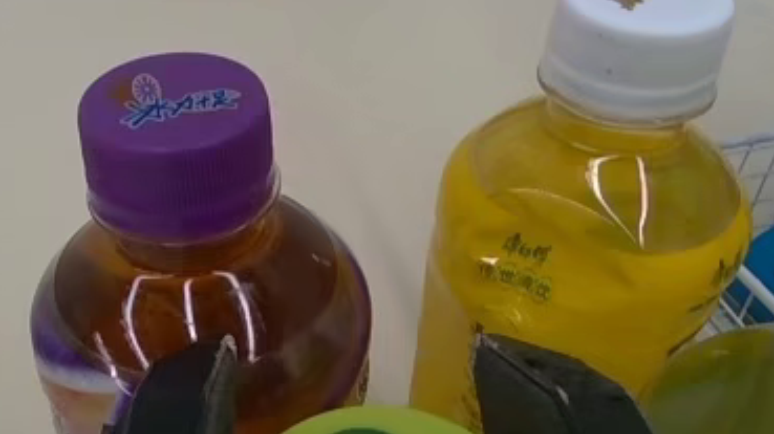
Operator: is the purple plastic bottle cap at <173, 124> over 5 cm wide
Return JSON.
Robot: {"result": false}
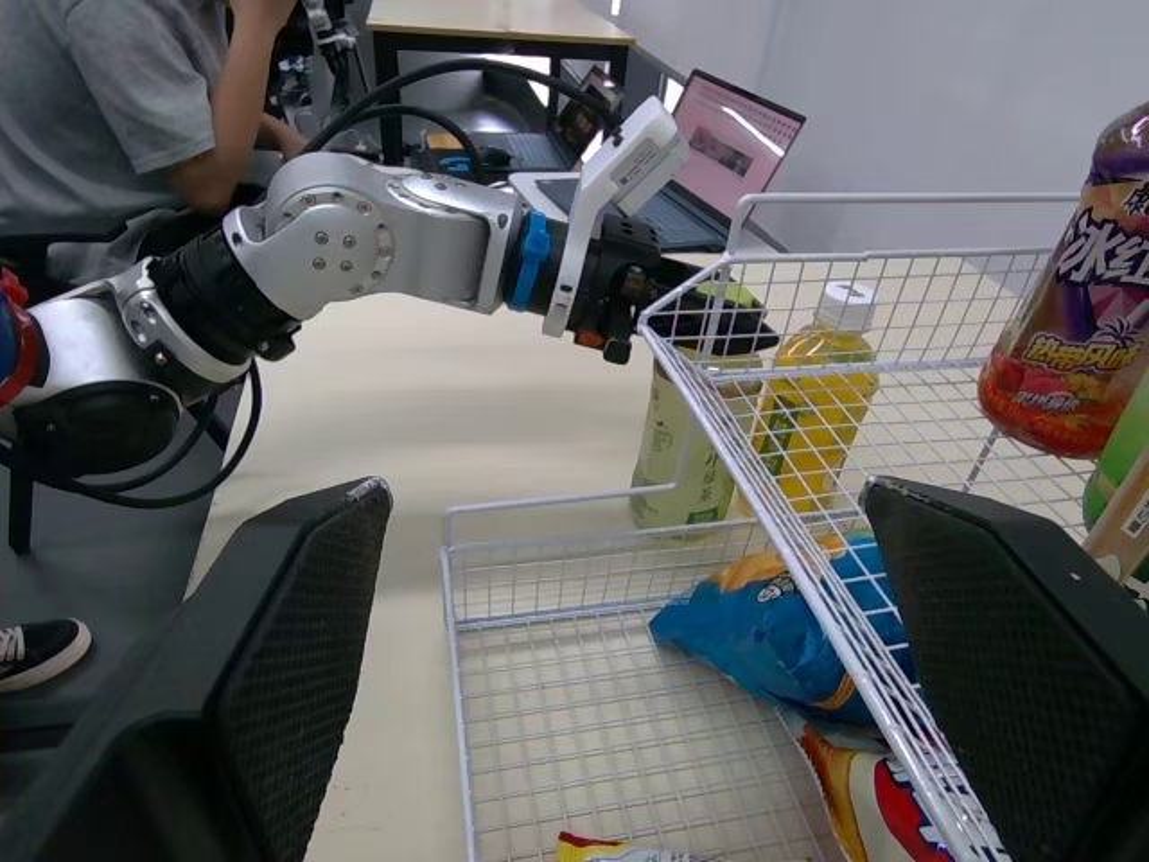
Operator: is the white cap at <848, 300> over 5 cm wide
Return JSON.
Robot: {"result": false}
